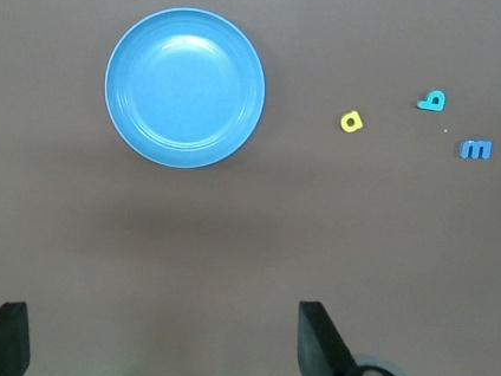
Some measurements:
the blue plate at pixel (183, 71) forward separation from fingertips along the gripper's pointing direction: 42.9 cm
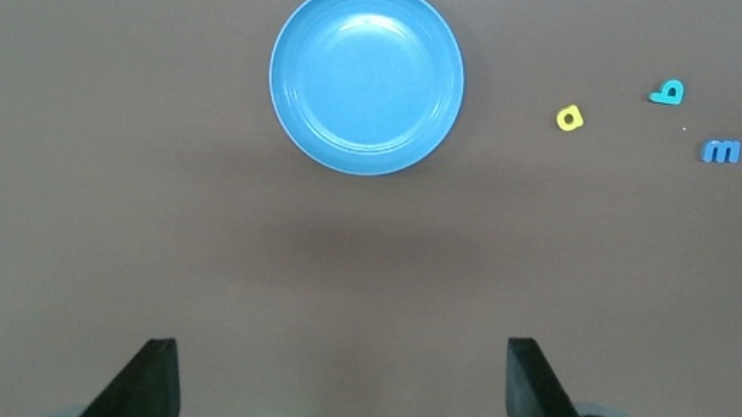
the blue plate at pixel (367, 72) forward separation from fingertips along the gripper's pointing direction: 43.0 cm
